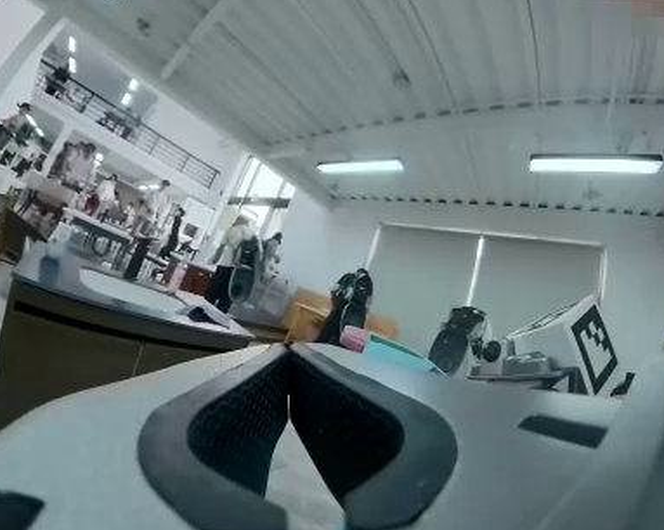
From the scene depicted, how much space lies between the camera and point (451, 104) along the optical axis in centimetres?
195.8

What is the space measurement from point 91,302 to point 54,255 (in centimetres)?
27.7

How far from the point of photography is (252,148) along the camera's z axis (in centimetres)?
339.7

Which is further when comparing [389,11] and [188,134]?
[188,134]

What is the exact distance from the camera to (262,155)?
3.544 meters

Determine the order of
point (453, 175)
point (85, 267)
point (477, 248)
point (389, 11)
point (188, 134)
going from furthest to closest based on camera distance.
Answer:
point (188, 134) > point (477, 248) > point (453, 175) > point (389, 11) > point (85, 267)

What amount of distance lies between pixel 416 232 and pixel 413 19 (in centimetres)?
321.7

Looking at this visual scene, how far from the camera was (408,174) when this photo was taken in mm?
3387

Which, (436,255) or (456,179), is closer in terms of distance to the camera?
(456,179)

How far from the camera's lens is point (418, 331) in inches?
153.06

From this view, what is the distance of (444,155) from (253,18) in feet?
7.787

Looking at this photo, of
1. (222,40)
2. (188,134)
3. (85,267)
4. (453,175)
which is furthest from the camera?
(188,134)

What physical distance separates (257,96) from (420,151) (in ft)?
6.536

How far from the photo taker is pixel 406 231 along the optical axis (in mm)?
4314

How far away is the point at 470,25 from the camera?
1214 mm

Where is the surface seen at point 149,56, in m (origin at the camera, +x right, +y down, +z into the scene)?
(-2.026, -2.372, 1.929)

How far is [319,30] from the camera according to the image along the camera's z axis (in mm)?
1505

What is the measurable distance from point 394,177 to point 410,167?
41.8cm

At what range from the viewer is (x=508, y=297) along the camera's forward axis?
11.147 feet

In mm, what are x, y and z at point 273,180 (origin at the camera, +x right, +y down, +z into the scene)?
(-1170, -1700, 5019)

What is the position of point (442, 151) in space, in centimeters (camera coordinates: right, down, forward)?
(125.6, -119.0, 267.1)

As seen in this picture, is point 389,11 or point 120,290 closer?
point 120,290

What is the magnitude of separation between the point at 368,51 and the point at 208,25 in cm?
137.1
